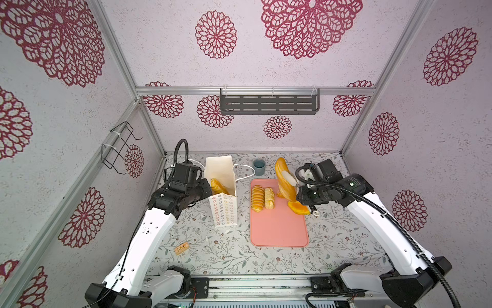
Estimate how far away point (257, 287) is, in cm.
76.8
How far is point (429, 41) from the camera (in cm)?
70.1
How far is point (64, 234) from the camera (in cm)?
59.6
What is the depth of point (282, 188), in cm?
82.3
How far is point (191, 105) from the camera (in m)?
1.027
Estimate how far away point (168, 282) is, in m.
0.573
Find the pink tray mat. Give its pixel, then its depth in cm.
(278, 226), 89.7 cm
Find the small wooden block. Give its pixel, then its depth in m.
(185, 246), 0.846 m
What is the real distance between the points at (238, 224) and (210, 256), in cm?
19.0
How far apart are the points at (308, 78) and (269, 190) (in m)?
0.579
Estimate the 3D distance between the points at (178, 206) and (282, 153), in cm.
88.7
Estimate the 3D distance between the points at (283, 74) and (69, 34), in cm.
80.1
